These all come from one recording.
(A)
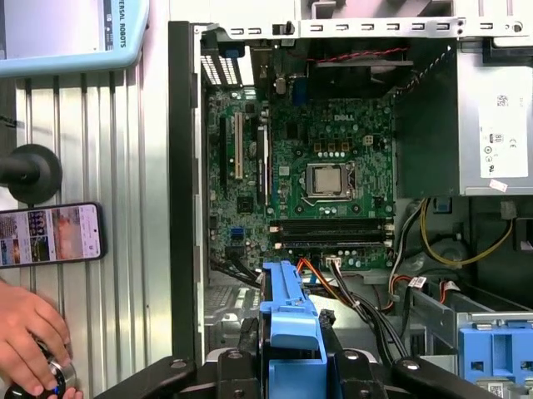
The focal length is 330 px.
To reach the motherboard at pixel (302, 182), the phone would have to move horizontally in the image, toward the right.
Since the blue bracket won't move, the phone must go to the right in the image to meet it.
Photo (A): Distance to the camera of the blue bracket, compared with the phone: closer.
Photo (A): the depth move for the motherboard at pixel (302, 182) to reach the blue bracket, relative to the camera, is closer
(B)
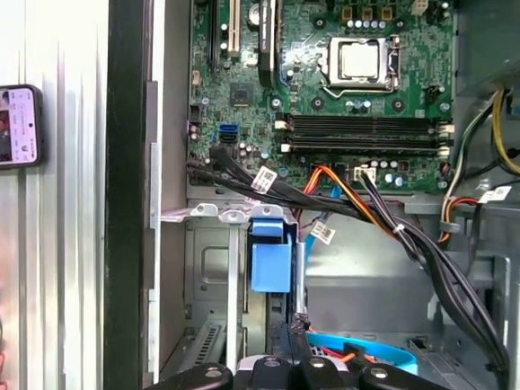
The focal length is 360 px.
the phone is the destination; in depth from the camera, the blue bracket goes farther
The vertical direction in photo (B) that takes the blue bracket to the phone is up.
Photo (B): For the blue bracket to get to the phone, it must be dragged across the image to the left.
